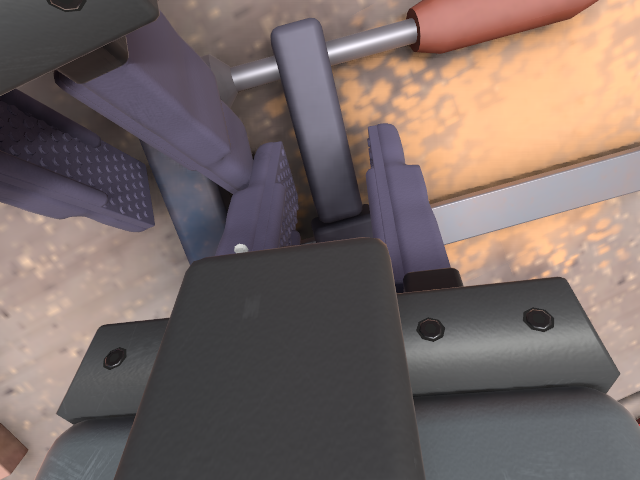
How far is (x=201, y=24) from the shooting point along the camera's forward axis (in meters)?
0.157

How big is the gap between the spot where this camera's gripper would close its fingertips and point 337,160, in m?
0.005

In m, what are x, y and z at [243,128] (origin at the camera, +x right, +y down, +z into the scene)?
(-0.028, -0.041, 0.144)

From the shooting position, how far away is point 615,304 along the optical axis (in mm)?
221

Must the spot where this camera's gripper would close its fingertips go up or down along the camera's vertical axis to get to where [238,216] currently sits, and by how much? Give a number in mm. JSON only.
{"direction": "down", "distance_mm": 23}

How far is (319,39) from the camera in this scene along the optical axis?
0.144 m

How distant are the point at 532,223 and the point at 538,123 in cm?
5.0

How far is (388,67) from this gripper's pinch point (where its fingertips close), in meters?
0.054

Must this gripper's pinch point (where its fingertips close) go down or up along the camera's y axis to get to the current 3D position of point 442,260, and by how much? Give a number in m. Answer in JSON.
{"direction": "down", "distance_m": 0.035}

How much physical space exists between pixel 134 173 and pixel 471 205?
0.471 feet

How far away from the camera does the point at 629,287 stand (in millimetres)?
218

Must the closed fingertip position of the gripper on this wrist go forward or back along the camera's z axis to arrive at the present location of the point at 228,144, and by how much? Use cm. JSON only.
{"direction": "back", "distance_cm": 4.2}

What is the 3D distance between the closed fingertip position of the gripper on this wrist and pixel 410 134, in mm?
48

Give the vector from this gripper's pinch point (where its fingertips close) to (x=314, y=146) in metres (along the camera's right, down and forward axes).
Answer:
(-0.006, -0.007, 0.000)

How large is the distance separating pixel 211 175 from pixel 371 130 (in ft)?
0.193

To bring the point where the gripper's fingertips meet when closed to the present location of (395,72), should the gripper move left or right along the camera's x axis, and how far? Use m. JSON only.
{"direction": "right", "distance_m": 0.029}

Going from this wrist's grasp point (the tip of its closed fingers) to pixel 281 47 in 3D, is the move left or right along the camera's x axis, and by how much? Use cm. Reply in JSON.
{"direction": "left", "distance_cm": 1.8}

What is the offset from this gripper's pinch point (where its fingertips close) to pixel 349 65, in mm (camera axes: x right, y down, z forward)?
(9, -45, 12)

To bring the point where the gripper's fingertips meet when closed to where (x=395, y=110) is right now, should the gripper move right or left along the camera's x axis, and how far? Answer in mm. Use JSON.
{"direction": "right", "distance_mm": 30}

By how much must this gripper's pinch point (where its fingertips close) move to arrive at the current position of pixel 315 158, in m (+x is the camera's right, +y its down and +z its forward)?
(-0.006, -0.003, 0.002)
